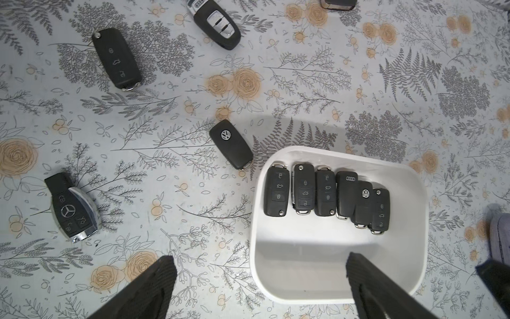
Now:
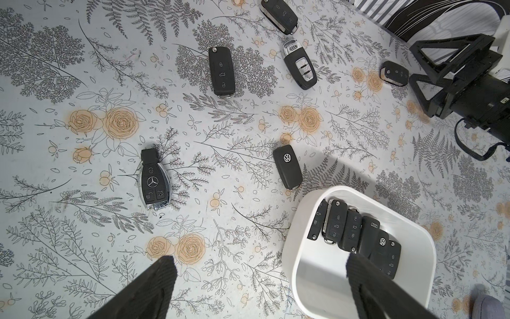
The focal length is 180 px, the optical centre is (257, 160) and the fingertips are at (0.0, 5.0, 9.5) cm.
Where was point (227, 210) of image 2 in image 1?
[174, 214]
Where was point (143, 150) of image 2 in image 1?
[46, 179]
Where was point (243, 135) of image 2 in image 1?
[170, 126]
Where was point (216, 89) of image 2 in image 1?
[116, 82]
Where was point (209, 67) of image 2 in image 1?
[100, 58]
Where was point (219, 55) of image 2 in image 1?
[105, 41]
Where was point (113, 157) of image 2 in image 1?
[18, 197]
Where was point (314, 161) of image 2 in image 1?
[264, 129]
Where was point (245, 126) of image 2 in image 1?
[169, 114]
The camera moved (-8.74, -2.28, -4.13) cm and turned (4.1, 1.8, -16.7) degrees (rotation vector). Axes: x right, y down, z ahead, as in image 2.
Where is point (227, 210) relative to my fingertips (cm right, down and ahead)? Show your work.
In image 1: (174, 214)
Lens distortion: small
Corrected for the turn = (174, 214) rotated by (-4.1, -1.8, 16.7) degrees = (151, 201)
Disparity in x = 151 - 227 = -76 px
Pixels from centre = 151 - 257 = -106 px
Depth = (focal length * move right - pixels from centre * move ahead) / disparity = (180 * (-8.74) - (-106) * (-4.13)) / (-76) = (-1573.2 - 437.78) / (-76) = -2010.98 / (-76) = 26.5 cm
Right of the camera: about -4.5 cm
Down from the camera: about 6.9 cm
From the fingertips = (right, down, depth) - fingertips = (-4.5, 6.9, 26.5) - (0.0, 5.0, 9.5) = (-4.5, 1.9, 17.0) cm
Between the fingers? no
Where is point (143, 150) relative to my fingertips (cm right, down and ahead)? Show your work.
In image 1: (46, 179)
Lens distortion: small
Corrected for the turn = (46, 179) rotated by (-4.1, -1.8, 16.7) degrees = (34, 128)
Disparity in x = 34 - 143 = -109 px
Pixels from centre = 34 - 257 = -223 px
Depth = (focal length * move right - pixels from centre * move ahead) / disparity = (180 * (-8.74) - (-223) * (-4.13)) / (-109) = (-1573.2 - 920.99) / (-109) = -2494.19 / (-109) = 22.9 cm
Right of the camera: about -14.7 cm
Down from the camera: about -1.2 cm
From the fingertips = (right, down, depth) - fingertips = (-14.7, -1.2, 22.9) - (0.0, 5.0, 9.5) = (-14.7, -6.2, 13.4) cm
Between the fingers? no
